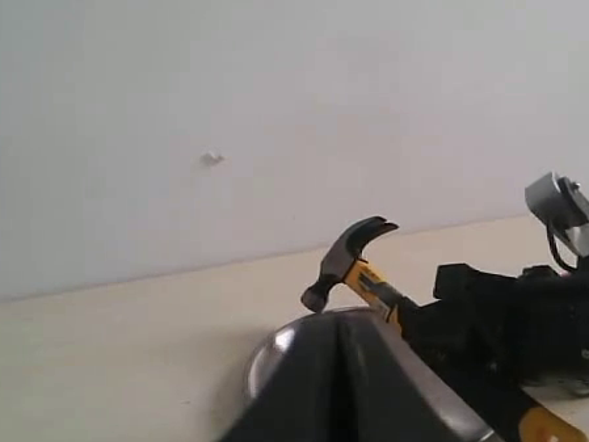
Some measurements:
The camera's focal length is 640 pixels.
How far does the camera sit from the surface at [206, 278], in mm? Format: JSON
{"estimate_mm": 706}

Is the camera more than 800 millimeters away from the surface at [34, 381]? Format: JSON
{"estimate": false}

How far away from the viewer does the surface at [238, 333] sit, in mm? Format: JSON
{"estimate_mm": 595}

